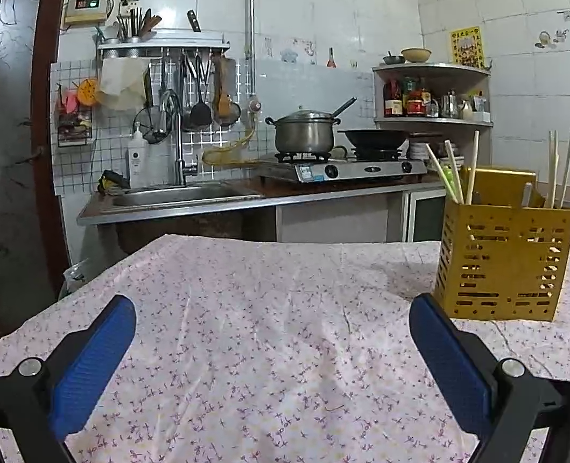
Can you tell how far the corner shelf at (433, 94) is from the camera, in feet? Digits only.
6.2
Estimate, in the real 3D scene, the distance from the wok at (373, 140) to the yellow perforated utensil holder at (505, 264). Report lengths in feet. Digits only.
4.1
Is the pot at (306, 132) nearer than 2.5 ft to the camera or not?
no
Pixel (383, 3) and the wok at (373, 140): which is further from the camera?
pixel (383, 3)
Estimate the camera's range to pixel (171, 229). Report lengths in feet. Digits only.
3.3
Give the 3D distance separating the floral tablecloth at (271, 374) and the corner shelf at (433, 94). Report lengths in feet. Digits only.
7.0
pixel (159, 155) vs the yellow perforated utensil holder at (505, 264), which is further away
pixel (159, 155)
